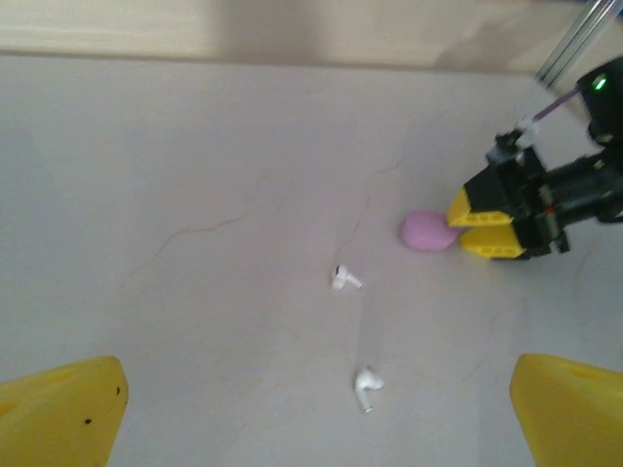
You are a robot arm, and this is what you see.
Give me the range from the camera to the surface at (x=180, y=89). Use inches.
It's about 19.3 inches away.
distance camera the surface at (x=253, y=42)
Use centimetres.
55.4 centimetres, roughly.
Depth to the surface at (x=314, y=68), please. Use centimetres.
About 59.0 centimetres from the camera.
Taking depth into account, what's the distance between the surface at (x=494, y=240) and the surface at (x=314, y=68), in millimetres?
Around 372 millimetres.
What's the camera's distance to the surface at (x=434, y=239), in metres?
Looks like 0.397 metres.
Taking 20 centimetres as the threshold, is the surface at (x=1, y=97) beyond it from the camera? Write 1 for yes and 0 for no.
1
